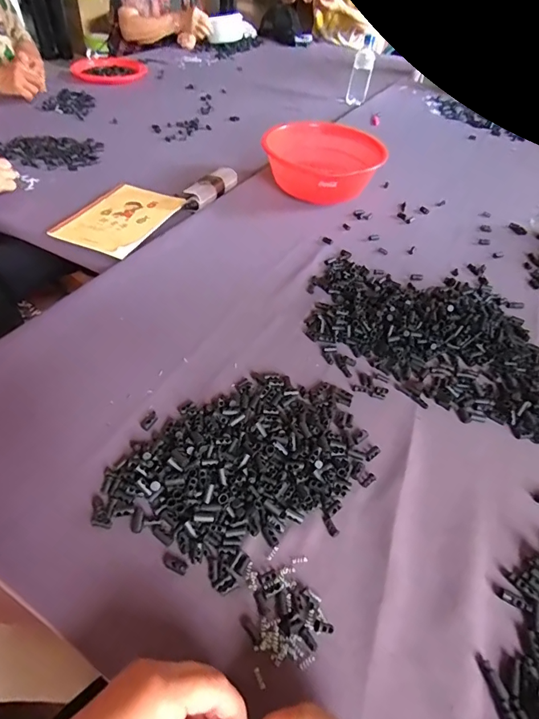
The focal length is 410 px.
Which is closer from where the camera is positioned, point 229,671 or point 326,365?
point 229,671

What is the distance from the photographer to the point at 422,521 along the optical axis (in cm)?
39.6

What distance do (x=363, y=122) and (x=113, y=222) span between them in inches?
37.74

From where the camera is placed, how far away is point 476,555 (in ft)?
1.259

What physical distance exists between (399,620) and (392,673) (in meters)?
0.037

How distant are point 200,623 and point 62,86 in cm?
148.3

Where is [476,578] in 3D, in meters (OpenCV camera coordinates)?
(0.187, 0.198, 0.369)

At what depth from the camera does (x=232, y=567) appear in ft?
1.152

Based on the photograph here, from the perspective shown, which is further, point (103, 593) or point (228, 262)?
point (228, 262)

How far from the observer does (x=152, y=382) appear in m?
0.484

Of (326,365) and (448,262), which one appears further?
(448,262)

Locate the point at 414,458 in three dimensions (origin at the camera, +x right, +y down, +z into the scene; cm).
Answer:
(15.7, 10.7, 44.2)

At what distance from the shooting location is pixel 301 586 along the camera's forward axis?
0.348 meters

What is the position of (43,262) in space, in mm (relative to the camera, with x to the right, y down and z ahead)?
(-454, -195, 821)

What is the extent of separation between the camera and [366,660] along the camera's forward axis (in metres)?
0.320

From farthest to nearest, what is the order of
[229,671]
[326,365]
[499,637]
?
[326,365] > [499,637] > [229,671]

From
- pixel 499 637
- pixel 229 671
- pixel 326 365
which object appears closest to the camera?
pixel 229 671

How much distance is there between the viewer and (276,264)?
0.669 meters

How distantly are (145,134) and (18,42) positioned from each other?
0.736 meters

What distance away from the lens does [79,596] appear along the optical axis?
1.077 ft

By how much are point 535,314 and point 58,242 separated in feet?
2.578

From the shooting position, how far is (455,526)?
0.399 metres

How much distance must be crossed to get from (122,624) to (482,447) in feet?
1.306
